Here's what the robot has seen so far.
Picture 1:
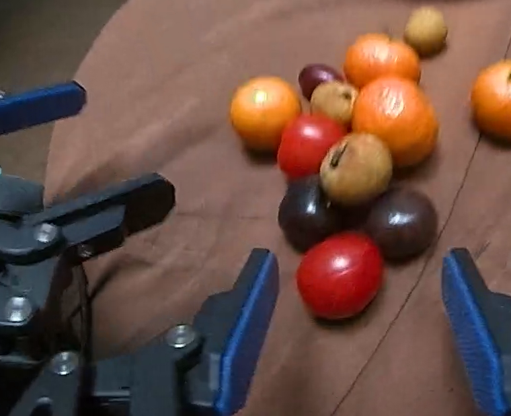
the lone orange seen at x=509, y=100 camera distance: 14.7 centimetres
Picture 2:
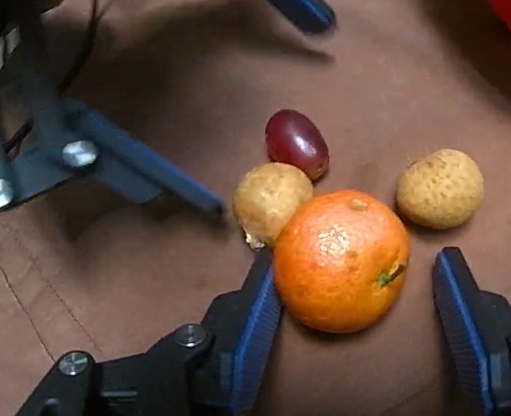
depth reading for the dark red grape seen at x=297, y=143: 13.3 centimetres
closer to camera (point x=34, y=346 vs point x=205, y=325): Point x=205, y=325
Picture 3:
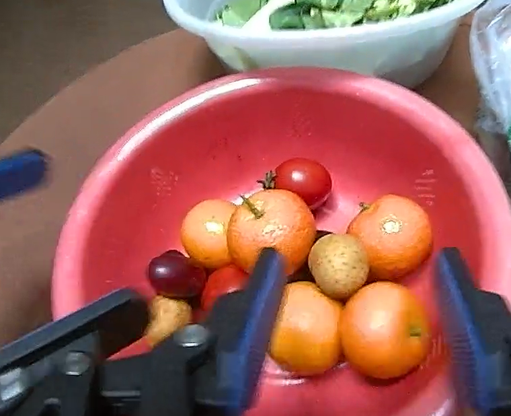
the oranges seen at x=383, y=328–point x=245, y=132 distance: 13.0 centimetres
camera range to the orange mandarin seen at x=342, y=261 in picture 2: 10.2 centimetres
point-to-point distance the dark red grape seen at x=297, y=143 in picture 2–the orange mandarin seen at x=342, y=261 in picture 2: 4.7 centimetres
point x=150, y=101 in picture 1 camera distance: 26.9 centimetres
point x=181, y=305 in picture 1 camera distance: 18.4 centimetres
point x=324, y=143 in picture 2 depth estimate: 13.7 centimetres
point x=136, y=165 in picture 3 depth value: 20.7 centimetres
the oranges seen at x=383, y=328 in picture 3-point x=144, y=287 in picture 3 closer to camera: The oranges seen at x=383, y=328 in picture 3
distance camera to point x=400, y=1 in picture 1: 24.2 centimetres
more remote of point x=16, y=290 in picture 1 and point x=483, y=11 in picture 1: Point x=483, y=11 in picture 1
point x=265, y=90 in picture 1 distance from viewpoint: 18.8 centimetres
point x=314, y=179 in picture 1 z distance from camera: 16.3 centimetres
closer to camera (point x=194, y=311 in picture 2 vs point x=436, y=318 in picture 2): Point x=436, y=318 in picture 2
